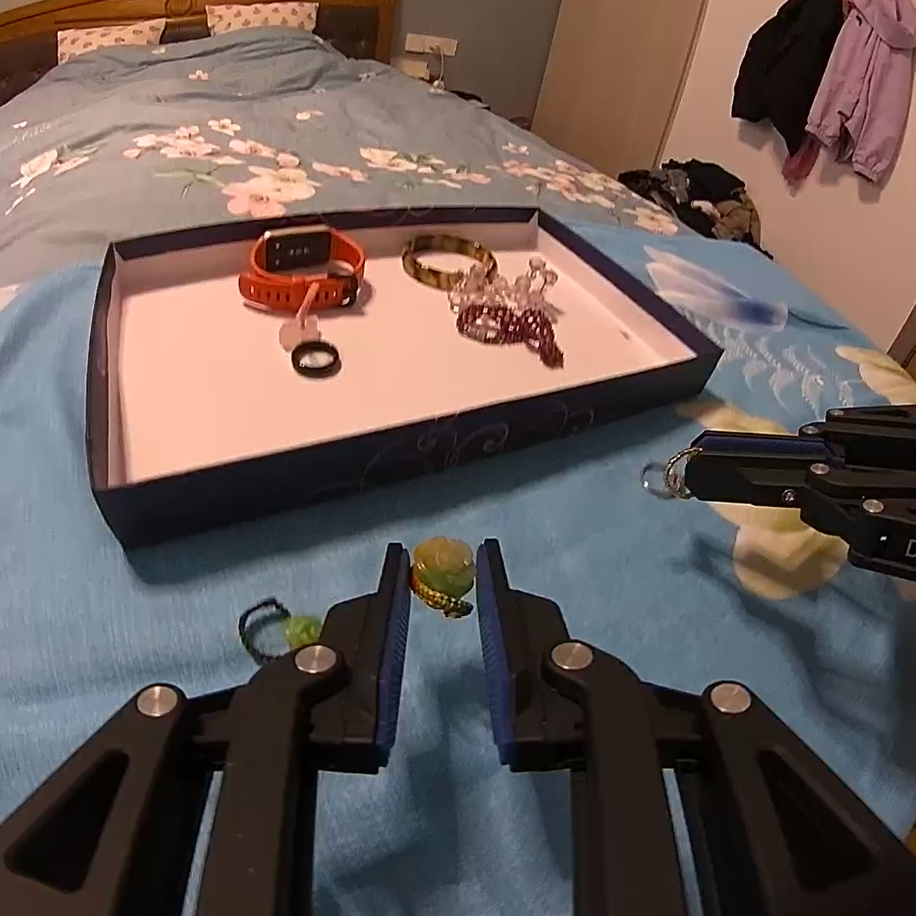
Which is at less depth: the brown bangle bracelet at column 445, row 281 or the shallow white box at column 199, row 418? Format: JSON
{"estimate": "shallow white box"}
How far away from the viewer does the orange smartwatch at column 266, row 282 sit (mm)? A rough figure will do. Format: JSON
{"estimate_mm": 251}
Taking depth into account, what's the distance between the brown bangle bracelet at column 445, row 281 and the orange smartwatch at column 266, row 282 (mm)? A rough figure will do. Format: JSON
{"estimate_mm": 106}
